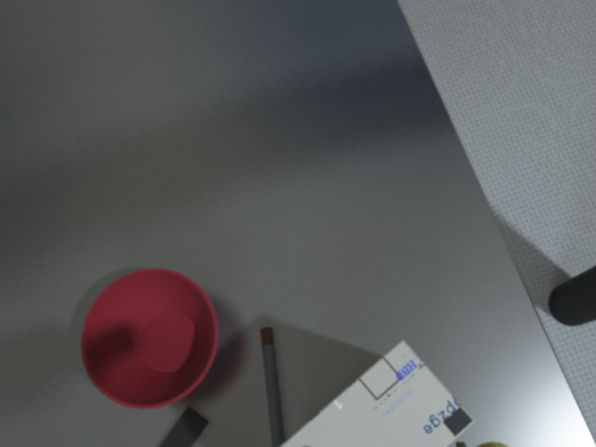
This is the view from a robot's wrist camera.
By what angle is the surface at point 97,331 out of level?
63 degrees
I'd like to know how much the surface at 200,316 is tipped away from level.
55 degrees
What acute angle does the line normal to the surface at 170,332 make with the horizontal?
90 degrees
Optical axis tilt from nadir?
19 degrees
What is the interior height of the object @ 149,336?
3.7 centimeters
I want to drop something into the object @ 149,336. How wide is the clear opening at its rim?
9.1 centimeters
